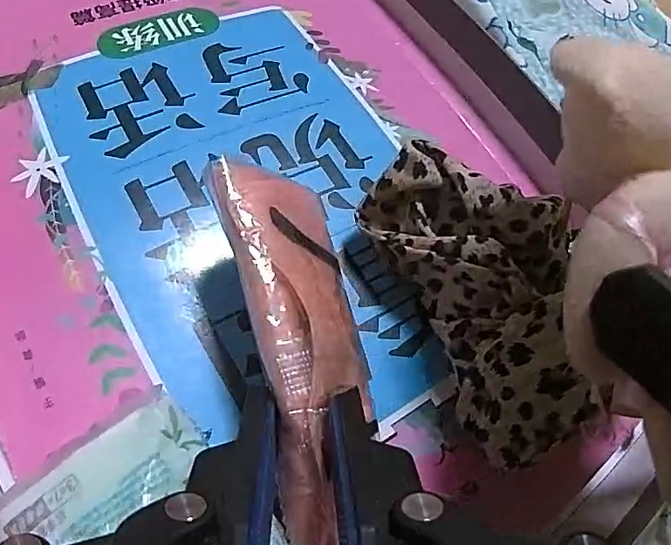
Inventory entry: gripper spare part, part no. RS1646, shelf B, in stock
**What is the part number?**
RS1646

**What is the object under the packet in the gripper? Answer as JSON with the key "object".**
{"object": "book"}

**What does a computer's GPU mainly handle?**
Graphics processing

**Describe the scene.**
A dark gripper holds a shiny, pinkish-orange plastic packet above a pink and blue book cover with large Chinese characters. A spotted, crumpled piece of fabric lies to the right, and a pale green plastic packet is at the lower left. Part of a pale patterned surface shows at the top right.

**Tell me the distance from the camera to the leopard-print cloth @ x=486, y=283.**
5.6 inches

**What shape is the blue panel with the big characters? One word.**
Rectangle

